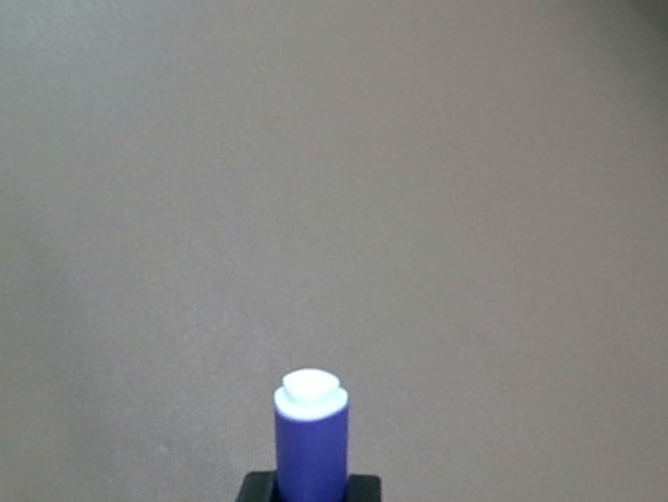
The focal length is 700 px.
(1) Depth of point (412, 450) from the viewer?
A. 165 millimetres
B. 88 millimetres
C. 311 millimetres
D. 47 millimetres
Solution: C
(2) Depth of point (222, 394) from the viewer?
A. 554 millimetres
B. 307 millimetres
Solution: B
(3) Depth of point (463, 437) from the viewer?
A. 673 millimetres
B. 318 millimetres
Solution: B
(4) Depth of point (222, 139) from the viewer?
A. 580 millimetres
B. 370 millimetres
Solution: B
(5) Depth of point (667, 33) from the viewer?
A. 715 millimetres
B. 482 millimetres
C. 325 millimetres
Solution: B
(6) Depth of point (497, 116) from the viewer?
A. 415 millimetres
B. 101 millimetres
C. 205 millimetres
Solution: A
